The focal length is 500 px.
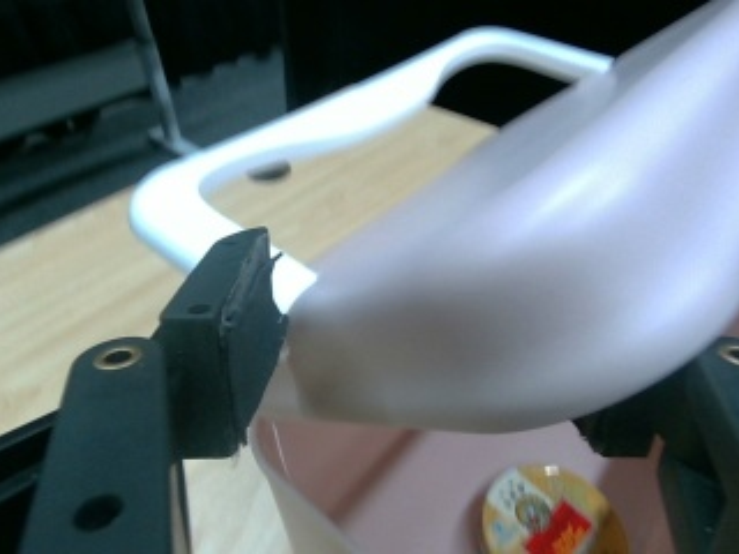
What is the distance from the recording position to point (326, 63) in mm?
1560

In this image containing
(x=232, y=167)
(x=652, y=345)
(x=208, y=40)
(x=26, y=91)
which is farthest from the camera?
(x=208, y=40)

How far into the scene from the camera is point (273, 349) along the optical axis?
0.097 metres

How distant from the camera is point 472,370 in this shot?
0.254 ft

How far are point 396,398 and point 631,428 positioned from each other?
0.039 meters

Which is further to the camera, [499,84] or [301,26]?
[301,26]

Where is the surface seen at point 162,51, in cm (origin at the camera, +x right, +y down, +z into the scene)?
(-85.9, -93.6, 205.6)

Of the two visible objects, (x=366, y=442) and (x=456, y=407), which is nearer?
(x=456, y=407)

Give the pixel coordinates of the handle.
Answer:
(218,183)

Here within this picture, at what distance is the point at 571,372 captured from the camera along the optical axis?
0.072m

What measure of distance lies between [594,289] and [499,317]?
0.044ft

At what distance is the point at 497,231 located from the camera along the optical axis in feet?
0.229

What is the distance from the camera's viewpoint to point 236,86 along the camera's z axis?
7.490 feet

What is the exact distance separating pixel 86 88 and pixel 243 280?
177.9 cm

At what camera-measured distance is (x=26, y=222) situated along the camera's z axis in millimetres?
1511

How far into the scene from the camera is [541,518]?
10.09 inches

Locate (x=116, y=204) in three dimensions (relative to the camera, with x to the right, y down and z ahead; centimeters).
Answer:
(-25.7, -7.4, 50.3)

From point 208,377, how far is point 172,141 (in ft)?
6.164
